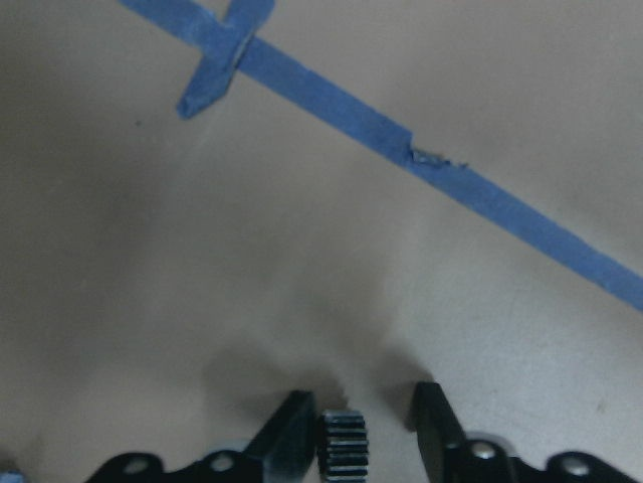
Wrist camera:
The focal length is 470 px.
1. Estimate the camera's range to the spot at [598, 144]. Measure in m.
0.144 meters.
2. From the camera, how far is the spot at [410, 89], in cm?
13.2 centimeters.
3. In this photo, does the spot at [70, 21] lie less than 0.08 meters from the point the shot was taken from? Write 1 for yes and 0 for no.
0
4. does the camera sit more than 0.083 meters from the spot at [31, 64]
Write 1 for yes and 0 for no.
1
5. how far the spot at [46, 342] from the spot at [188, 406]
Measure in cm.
4.5 centimeters.
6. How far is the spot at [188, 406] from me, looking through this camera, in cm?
14.5 centimeters.
